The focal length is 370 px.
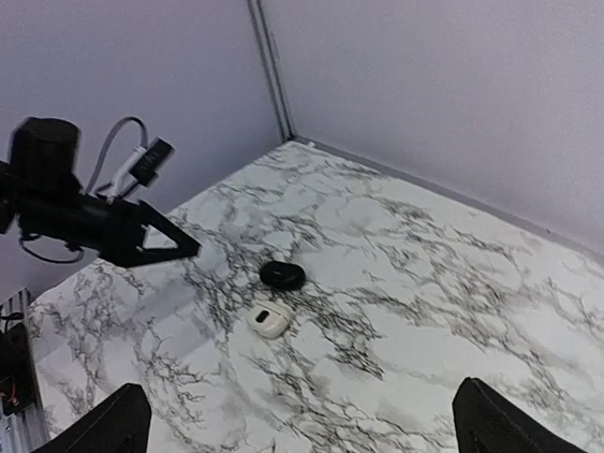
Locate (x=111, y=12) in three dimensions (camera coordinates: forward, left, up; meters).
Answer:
(0.557, 0.363, 0.406)

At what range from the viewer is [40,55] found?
0.503 meters

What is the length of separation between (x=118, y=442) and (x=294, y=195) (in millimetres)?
619

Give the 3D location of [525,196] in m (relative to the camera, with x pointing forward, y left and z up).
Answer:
(0.503, -0.347, 0.045)

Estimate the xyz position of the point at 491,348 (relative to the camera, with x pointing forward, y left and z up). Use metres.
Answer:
(0.366, -0.215, -0.138)

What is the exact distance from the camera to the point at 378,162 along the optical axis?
749mm

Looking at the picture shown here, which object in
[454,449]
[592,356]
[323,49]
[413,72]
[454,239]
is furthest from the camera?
[323,49]

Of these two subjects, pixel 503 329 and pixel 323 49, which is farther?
pixel 323 49

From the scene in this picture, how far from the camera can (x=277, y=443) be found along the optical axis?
337 mm

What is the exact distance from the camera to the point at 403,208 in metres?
0.591

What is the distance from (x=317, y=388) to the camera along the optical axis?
0.382 metres

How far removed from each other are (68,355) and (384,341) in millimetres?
469

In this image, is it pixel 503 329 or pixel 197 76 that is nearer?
pixel 503 329

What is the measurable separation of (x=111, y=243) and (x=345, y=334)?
28.3 cm

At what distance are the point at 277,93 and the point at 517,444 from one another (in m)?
0.886

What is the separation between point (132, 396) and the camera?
8.6 centimetres

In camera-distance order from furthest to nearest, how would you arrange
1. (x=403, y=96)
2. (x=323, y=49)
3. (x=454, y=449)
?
(x=323, y=49), (x=403, y=96), (x=454, y=449)

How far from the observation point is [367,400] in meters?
0.357

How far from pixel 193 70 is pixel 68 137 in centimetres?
48.5

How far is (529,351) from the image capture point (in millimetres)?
348

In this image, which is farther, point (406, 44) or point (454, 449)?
point (406, 44)

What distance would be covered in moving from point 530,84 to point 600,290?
0.291 m

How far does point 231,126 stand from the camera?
2.728 ft
